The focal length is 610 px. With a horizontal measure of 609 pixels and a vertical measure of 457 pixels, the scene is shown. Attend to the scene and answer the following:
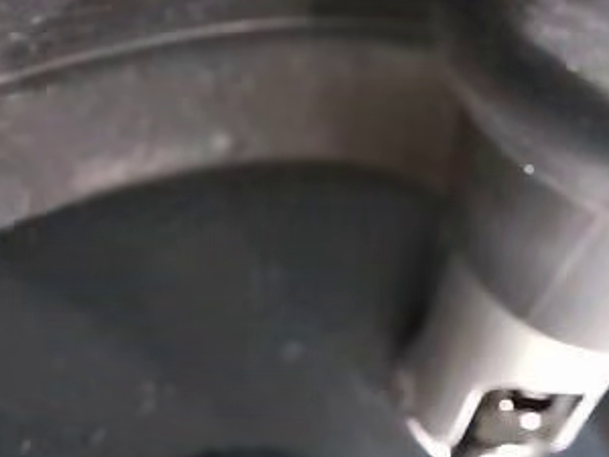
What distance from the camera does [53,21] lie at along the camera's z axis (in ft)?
0.248

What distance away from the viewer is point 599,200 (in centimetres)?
5.1

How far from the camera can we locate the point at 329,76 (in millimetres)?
84

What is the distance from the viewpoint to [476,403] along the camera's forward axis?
8.2 cm

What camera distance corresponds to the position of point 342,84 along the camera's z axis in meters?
0.084

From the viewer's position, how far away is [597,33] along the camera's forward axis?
0.155ft

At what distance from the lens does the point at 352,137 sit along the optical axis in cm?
8.9
